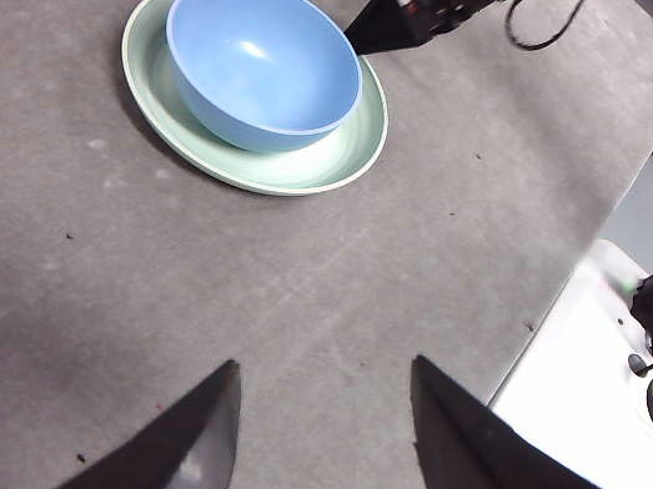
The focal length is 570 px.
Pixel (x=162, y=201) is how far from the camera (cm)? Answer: Its depth is about 36.6 cm.
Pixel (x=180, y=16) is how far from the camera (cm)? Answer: Its depth is about 38.9 cm.
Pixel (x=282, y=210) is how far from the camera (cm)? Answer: Its depth is about 40.4 cm.
